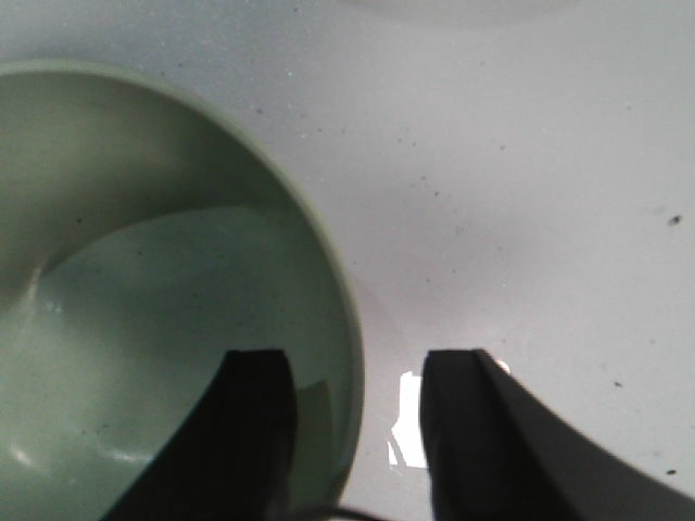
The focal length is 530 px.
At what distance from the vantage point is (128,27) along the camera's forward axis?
173 mm

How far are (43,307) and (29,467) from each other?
0.174ft

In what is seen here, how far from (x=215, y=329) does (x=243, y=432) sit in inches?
3.65

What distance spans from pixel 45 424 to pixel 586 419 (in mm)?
178

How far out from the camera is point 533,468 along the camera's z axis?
0.241 feet

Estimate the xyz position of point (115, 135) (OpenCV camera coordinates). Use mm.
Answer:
(-65, -32, 152)

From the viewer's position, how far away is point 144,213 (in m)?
0.17

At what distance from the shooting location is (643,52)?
0.565ft

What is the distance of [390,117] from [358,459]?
11.4 cm

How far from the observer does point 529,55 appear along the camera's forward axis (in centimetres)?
17.2

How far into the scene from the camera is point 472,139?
173 millimetres

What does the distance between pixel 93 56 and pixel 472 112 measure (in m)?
0.12

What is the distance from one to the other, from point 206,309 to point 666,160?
155mm

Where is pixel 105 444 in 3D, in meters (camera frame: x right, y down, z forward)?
(-0.078, 0.065, 0.177)

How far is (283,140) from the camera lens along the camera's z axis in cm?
17.4

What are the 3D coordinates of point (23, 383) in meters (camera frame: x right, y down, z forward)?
(-0.105, 0.044, 0.176)

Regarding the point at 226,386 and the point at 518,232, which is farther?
the point at 518,232

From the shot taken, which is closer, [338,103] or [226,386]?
[226,386]

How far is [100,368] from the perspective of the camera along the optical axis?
0.575 ft

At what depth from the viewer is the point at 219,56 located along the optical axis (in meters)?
0.17

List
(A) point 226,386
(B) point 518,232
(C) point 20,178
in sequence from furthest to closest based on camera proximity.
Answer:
1. (B) point 518,232
2. (C) point 20,178
3. (A) point 226,386

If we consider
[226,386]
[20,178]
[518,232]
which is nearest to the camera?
[226,386]
